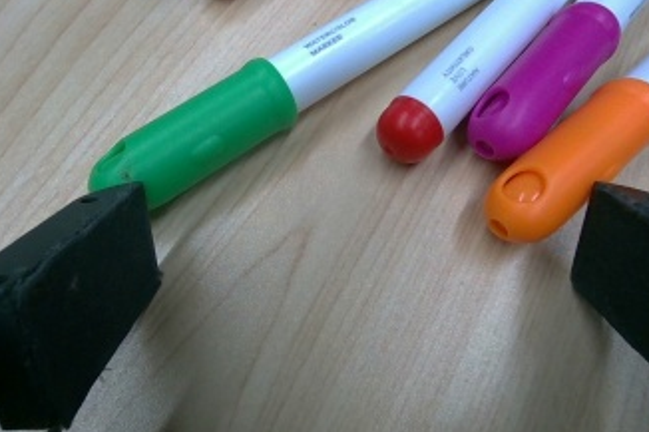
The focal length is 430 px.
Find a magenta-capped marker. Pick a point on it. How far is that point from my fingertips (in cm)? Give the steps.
Where the fingertips would meet: at (371, 218), depth ≈ 11.2 cm
Magenta-capped marker: at (526, 98), depth ≈ 9.5 cm
Forward = object depth - fingertip depth = 9.5 - 11.2 = -1.7 cm
Right of the fingertips ≈ 3.3 cm
Down from the fingertips ≈ -2.7 cm
Total distance = √(forward² + right² + down²) = √((-1.7)² + 3.3² + (-2.7)²) = 4.6 cm
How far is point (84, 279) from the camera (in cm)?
6.3
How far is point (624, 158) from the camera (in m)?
0.09
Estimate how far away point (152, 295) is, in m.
0.09
